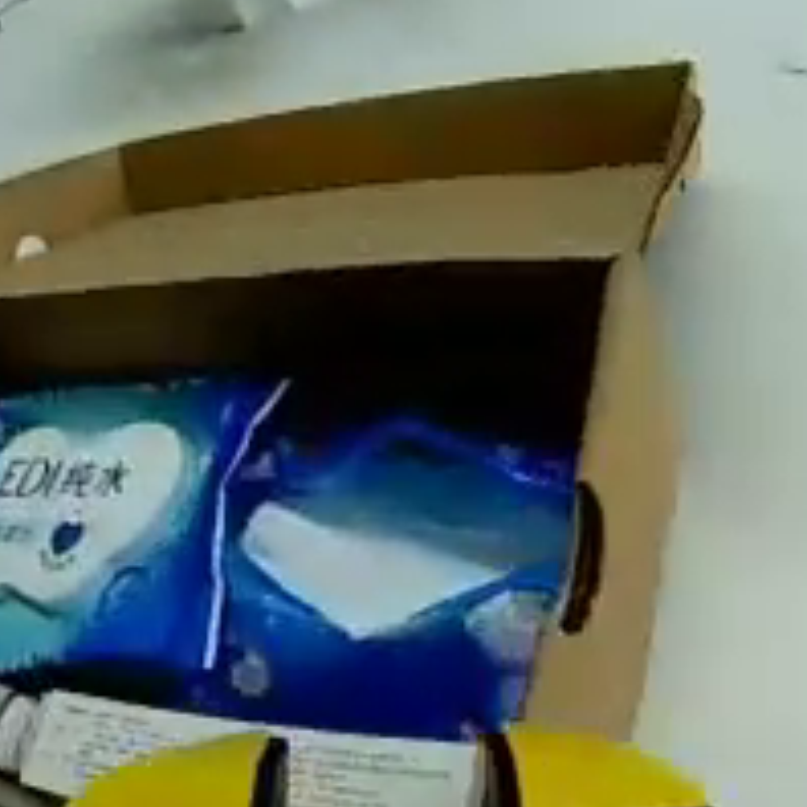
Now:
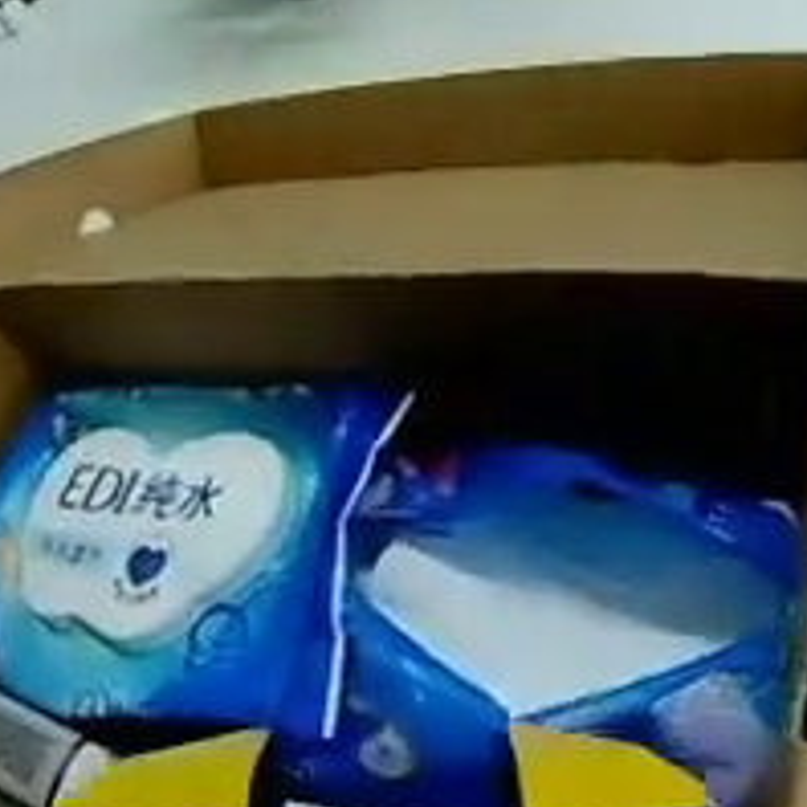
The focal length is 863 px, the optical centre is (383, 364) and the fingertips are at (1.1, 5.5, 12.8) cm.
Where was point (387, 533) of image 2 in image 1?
[259, 495]
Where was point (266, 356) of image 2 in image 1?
[171, 355]
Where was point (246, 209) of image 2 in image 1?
[164, 229]
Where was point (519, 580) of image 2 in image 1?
[370, 531]
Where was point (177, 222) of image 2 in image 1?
[103, 243]
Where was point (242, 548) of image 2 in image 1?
[145, 517]
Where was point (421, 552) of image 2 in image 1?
[287, 510]
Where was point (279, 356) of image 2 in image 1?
[182, 354]
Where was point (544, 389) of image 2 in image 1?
[403, 370]
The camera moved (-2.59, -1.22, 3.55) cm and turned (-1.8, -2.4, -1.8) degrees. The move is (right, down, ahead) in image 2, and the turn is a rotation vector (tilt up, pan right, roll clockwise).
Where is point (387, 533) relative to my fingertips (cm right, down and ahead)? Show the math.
In image 1: (259, 495)
Lens distortion: small
Corrected for the turn = (259, 495) rotated by (1.8, 2.4, 1.8) degrees = (293, 463)
Parallax in x = 293 - 387 = -94 px
Pixels from centre = 293 - 383 = -90 px
Depth = (focal length · move right - pixels from centre · move ahead) / parallax = (863 · (-2.59) - (-90) · 3.55) / (-94) = (-2235.17 - (-319.5)) / (-94) = -1915.67 / (-94) = 20.4 cm
Right of the camera = (x - centre x) · depth / focal length = (387 - 383) · 20.4 / 863 = 0.1 cm
Down from the camera = (y - centre y) · depth / focal length = (533 - 364) · 20.4 / 863 = 4.0 cm
From the fingertips = (right, down, depth) - fingertips = (0.1, 4.0, 20.4) - (1.1, 5.5, 12.8) = (-1.0, -1.5, 7.6) cm
Would closing now pinch that exact spot? no
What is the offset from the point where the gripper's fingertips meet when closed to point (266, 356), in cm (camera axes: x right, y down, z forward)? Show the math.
In image 1: (171, 355)
Lens distortion: too large to triangulate
Depth ≈ 25.0 cm
Right of the camera = (x - centre x) · depth / focal length = (266 - 383) · 25.0 / 863 = -3.4 cm
Down from the camera = (y - centre y) · depth / focal length = (356 - 364) · 25.0 / 863 = -0.2 cm
From the fingertips = (right, down, depth) - fingertips = (-3.4, -0.2, 25.0) - (1.1, 5.5, 12.8) = (-4.5, -5.7, 12.2) cm
Would closing now pinch that exact spot? no
